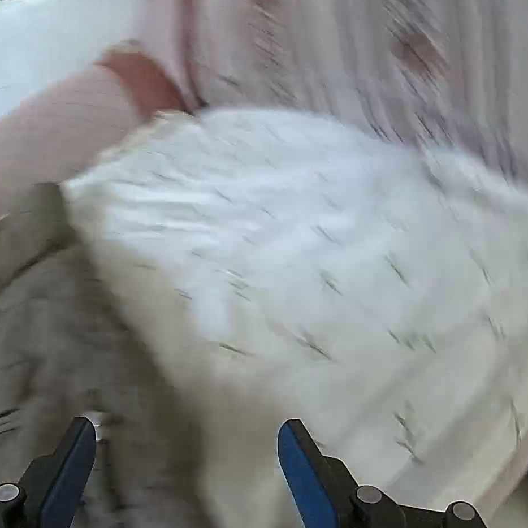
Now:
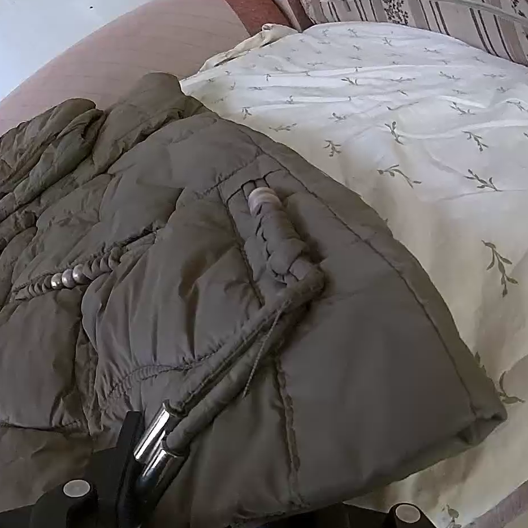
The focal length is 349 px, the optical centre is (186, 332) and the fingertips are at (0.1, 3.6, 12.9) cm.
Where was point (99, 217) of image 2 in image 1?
out of view
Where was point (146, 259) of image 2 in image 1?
[7, 447]
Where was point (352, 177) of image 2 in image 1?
[184, 347]
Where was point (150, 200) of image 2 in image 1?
[14, 374]
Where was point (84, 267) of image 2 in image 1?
out of view
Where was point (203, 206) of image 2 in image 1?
[49, 401]
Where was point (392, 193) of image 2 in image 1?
[213, 373]
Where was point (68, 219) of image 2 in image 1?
out of view
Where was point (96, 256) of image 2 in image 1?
out of view
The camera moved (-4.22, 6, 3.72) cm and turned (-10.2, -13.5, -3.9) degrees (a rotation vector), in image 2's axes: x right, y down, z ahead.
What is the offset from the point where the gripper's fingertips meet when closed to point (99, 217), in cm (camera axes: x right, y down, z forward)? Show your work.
In image 1: out of view, so can't triangulate
Depth: about 23.6 cm
Right of the camera: about -6.2 cm
Down from the camera: about -8.3 cm
From the fingertips = (right, down, depth) - fingertips = (-6.2, -8.3, 23.6) - (0.1, 3.6, 12.9) = (-6.3, -11.9, 10.7) cm
Between the fingers? no
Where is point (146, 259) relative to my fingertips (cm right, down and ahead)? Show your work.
In image 1: (7, 447)
Lens distortion: too large to triangulate
Depth: about 14.9 cm
Right of the camera = (x - centre x) * depth / focal length = (146 - 186) * 14.9 / 349 = -1.7 cm
Down from the camera = (y - centre y) * depth / focal length = (259 - 332) * 14.9 / 349 = -3.1 cm
From the fingertips = (right, down, depth) - fingertips = (-1.7, -3.1, 14.9) - (0.1, 3.6, 12.9) = (-1.8, -6.7, 2.0) cm
Between the fingers? no
